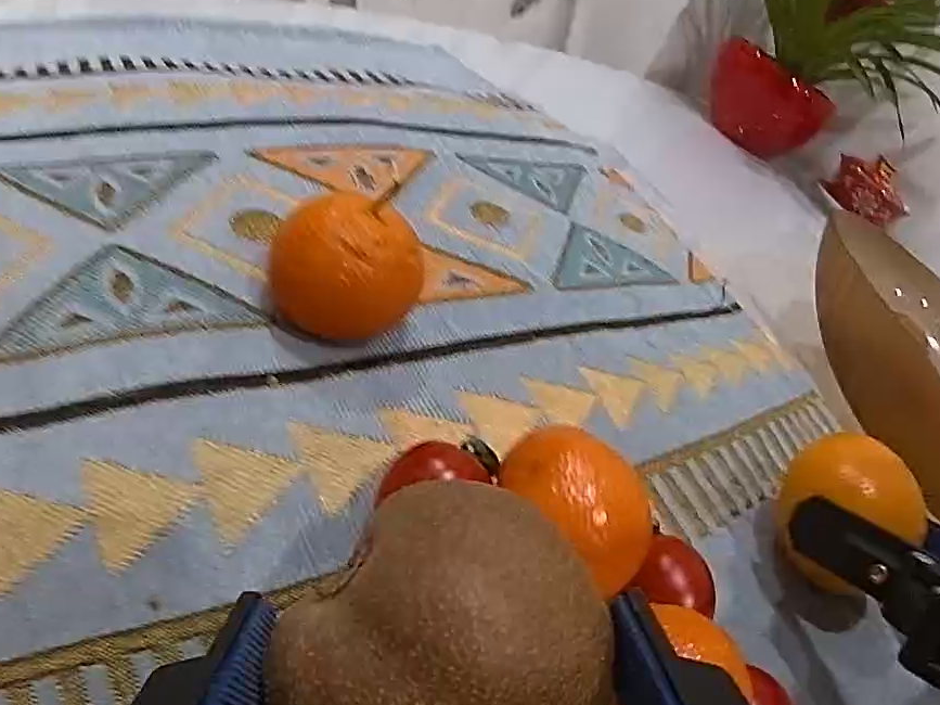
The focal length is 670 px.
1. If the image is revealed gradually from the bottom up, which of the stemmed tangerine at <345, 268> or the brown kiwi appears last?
the stemmed tangerine
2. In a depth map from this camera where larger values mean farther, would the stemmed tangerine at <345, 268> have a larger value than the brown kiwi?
yes
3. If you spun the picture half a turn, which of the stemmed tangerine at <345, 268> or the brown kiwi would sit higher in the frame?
the brown kiwi
